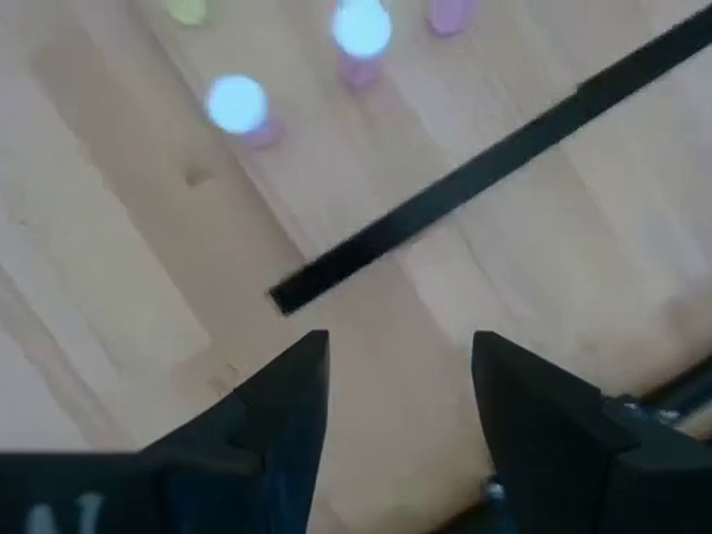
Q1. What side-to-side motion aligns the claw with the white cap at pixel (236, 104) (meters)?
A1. Left by 0.069 meters

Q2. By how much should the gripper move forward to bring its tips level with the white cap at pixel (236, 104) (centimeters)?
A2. 13.7 centimeters

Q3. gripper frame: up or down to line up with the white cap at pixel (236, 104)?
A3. Up

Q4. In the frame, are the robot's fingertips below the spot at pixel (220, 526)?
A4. No

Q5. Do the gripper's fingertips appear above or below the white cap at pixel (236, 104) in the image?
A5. Below

